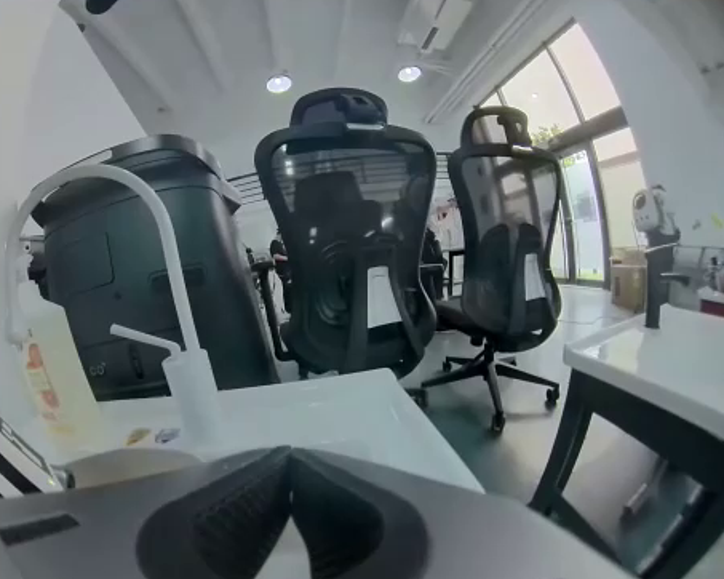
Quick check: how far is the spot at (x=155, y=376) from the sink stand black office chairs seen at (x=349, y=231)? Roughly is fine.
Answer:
I get 606 mm.
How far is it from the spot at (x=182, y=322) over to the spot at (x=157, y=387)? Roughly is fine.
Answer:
Somewhere around 351 mm.
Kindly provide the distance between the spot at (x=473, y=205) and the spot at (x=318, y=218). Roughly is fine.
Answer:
Looks like 536 mm.
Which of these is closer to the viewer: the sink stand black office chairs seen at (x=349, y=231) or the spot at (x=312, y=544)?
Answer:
The spot at (x=312, y=544) is nearer.
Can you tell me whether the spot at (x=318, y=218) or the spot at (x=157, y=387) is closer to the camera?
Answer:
That would be the spot at (x=157, y=387).
